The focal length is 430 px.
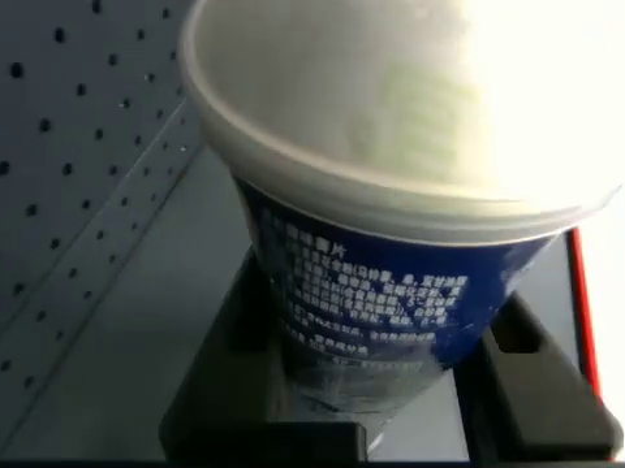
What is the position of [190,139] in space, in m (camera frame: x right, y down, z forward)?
(-0.092, -0.071, 0.329)

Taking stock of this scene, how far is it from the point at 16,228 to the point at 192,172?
154 mm

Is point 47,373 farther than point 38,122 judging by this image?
Yes

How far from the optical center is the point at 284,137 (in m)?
0.053

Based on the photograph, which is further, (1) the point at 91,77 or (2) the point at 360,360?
(1) the point at 91,77

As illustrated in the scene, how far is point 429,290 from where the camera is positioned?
6.1 cm

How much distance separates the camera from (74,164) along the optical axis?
213 millimetres

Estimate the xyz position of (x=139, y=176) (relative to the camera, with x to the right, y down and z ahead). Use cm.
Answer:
(-10.7, -3.6, 27.2)

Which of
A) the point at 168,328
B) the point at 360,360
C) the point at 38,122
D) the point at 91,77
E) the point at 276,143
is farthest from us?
the point at 168,328

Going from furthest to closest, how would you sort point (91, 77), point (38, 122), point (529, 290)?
point (529, 290) → point (91, 77) → point (38, 122)

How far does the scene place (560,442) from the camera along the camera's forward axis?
2.47 inches

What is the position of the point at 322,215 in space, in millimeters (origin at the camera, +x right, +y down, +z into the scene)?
(1, -2, 55)

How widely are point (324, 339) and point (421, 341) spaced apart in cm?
1.8

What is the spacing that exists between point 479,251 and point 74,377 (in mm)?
241

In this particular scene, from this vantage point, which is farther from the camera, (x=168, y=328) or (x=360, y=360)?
(x=168, y=328)

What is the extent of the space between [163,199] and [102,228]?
6.7cm

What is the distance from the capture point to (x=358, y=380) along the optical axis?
0.086 m

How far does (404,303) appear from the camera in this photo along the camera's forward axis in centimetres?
6.4

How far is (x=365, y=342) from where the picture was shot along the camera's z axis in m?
0.074

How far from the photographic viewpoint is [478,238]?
0.053 meters

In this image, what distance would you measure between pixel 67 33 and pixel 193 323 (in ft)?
0.519

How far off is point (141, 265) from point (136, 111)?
0.312 feet

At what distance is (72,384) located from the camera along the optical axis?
0.748 feet
